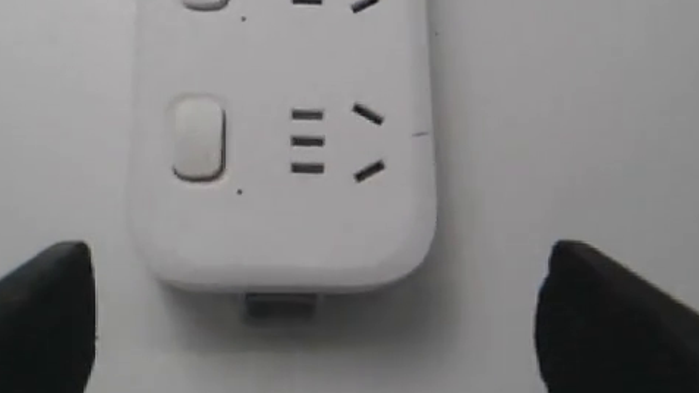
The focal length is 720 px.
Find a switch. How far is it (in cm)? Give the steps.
Position in the image: (200, 138)
Endpoints: (197, 97), (197, 181)
Span in pixels = 181 - 97 = 84 px
Physical span ≈ 2.0 cm
Depth = focal length × physical span / span in pixels = 720 × 2.0 / 84 = 17.1 cm
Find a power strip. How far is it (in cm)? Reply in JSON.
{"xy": [289, 104], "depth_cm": 17.2}
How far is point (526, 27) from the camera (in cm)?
21.2
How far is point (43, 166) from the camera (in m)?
0.191
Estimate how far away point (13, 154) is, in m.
0.192
